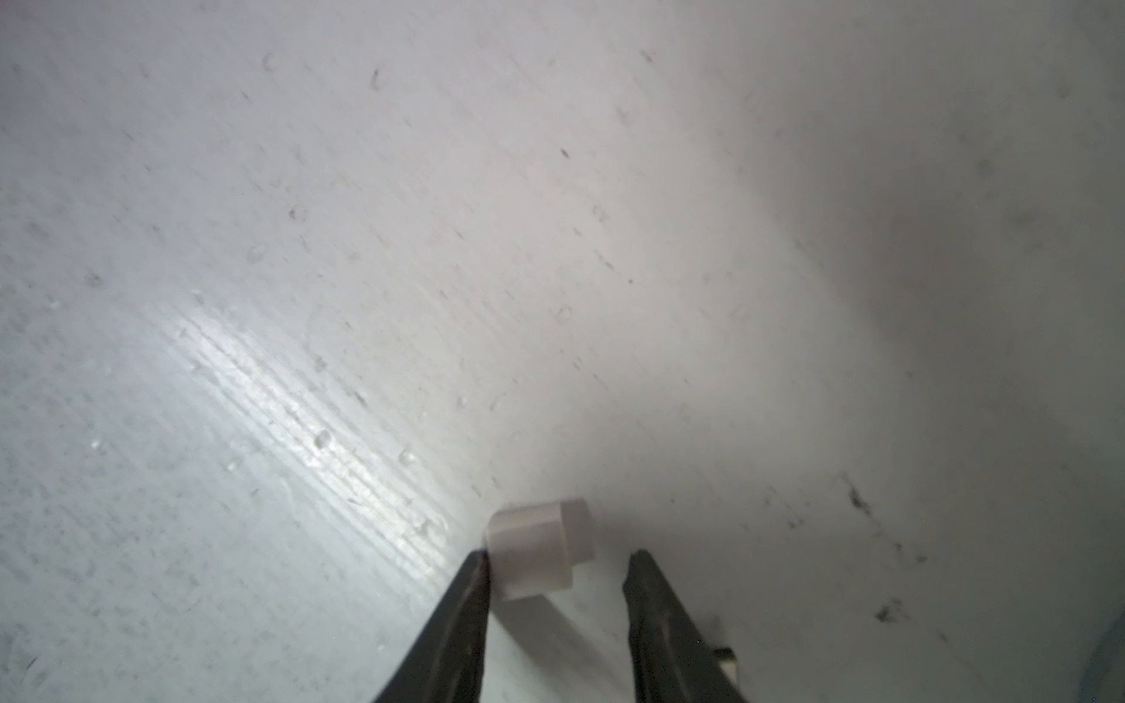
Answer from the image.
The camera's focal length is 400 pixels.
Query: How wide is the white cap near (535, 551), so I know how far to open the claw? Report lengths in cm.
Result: 2.5
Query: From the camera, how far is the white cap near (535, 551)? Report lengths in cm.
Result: 9.1
